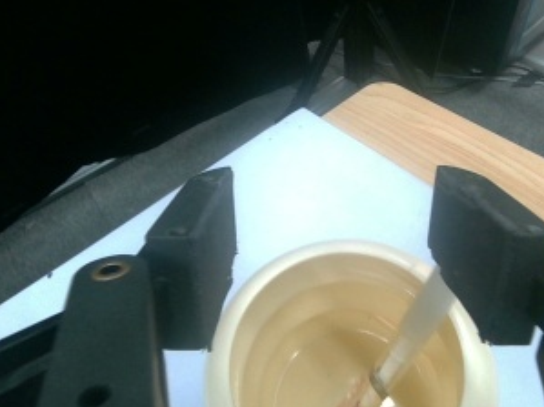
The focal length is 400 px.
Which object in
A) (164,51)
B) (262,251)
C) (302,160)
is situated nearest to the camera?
(262,251)

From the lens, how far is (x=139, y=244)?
1.008 feet

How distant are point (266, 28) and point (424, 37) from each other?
0.495 meters

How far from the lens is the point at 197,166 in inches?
53.67

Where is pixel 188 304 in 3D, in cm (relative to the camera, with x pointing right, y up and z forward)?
(-1.6, -2.0, 7.9)

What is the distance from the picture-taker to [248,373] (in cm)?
16.8

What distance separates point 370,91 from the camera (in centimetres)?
40.2

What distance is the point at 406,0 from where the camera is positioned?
1167mm

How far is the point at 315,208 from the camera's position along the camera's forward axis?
11.71 inches

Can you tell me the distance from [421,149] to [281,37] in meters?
1.034

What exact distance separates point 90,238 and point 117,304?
1292mm

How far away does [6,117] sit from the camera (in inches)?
40.36

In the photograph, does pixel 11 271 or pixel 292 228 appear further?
pixel 11 271

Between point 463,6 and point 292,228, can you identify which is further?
point 463,6

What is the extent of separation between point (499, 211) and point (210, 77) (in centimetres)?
123.0

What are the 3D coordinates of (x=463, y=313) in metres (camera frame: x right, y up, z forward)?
(0.066, -0.038, 0.132)

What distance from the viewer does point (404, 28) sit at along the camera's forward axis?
4.053ft
